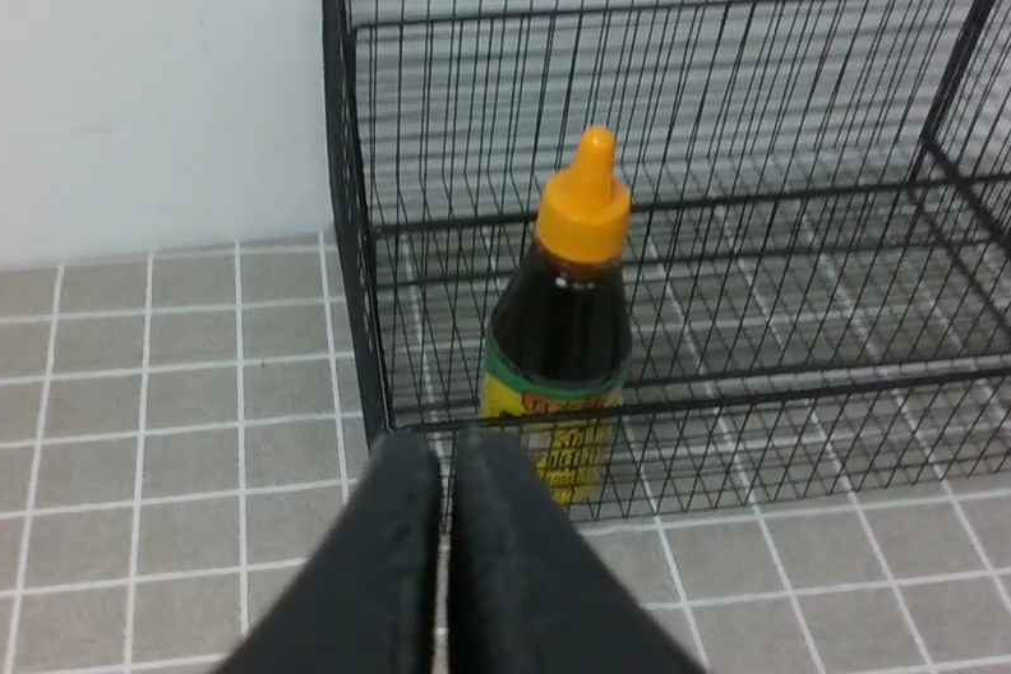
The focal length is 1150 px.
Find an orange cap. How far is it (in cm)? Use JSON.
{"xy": [585, 199], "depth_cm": 39.9}
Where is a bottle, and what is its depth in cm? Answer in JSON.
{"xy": [555, 331], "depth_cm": 43.0}
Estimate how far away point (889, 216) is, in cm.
69.1
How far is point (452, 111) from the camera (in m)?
0.615
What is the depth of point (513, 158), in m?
0.649
